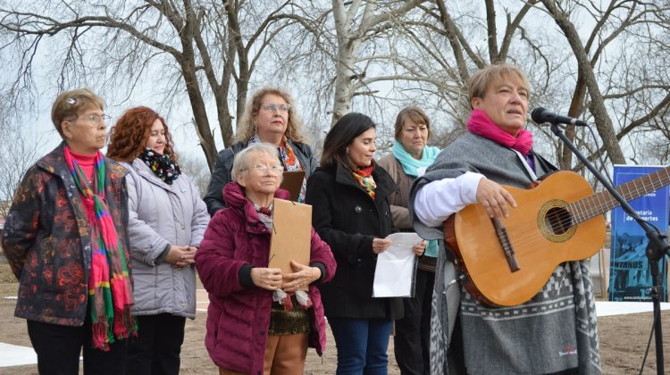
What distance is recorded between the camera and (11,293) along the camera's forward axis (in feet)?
47.1

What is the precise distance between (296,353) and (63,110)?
1.74 m

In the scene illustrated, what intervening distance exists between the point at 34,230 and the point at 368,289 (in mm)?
1887

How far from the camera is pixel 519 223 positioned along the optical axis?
336cm

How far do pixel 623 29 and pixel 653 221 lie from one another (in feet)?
28.2

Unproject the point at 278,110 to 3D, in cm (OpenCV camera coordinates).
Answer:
(-36, -49, 505)

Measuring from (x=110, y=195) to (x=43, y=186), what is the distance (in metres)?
0.40

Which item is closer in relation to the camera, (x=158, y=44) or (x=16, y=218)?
(x=16, y=218)

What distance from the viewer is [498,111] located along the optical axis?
3498 mm

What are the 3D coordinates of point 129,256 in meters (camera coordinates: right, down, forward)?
(-1.12, 0.38, 4.30)

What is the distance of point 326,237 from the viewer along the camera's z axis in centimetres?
461

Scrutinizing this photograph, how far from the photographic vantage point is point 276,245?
386 cm

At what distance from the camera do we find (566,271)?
3420mm

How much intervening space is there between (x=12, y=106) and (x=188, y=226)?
11598 millimetres

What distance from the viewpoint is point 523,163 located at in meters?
3.50

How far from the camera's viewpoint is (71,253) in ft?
12.7

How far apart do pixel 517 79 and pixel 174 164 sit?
2388 millimetres

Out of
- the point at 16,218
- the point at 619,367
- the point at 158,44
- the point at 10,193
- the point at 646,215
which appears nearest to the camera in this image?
the point at 16,218

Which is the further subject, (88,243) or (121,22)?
(121,22)

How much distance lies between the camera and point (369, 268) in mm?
4742

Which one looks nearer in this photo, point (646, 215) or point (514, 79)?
point (514, 79)

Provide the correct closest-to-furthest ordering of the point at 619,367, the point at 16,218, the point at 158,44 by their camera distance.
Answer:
1. the point at 16,218
2. the point at 619,367
3. the point at 158,44

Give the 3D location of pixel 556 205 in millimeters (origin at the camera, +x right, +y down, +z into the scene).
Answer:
(967, 80, 3436)
